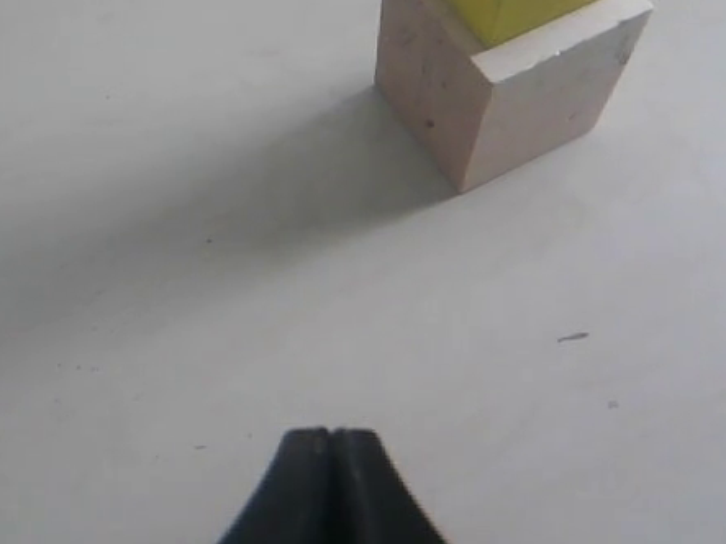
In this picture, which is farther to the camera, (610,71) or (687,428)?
(610,71)

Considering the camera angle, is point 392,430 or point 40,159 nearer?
point 392,430

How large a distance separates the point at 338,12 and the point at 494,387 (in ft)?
0.717

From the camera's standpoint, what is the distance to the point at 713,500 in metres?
0.320

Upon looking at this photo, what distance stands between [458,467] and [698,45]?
0.861 feet

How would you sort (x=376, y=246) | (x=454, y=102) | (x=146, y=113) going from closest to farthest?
(x=454, y=102), (x=376, y=246), (x=146, y=113)

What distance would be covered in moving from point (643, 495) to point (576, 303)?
0.083m

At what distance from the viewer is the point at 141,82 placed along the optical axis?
0.403 meters

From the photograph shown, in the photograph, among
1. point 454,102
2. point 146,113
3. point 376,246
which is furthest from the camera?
point 146,113

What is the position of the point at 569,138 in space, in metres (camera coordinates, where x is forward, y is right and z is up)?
(0.394, 0.099, 0.064)

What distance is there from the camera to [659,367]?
0.345 meters

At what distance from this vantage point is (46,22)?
1.369 ft

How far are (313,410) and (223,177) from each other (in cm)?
12.2

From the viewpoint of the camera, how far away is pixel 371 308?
1.151ft

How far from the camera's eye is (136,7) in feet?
1.396

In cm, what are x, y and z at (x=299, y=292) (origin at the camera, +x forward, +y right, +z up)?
(35.3, -2.8, -0.9)

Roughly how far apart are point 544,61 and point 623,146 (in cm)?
9.7

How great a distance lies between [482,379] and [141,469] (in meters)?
0.143

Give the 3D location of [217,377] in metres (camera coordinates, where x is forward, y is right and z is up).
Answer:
(0.333, -0.061, -0.044)

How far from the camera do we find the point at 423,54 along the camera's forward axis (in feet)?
1.145

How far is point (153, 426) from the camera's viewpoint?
322mm

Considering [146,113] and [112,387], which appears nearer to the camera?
[112,387]

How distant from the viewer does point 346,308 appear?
1.149ft
